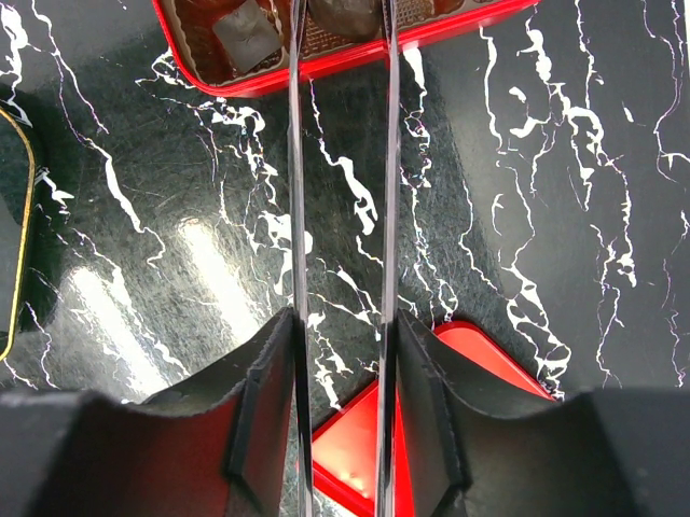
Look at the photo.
Depth to the red box seen at column 188, row 21, please.

Estimated at 7.7 inches.

Left of the end effector or right of it, where's the red box seen at column 188, row 21?

From what I can see, left.

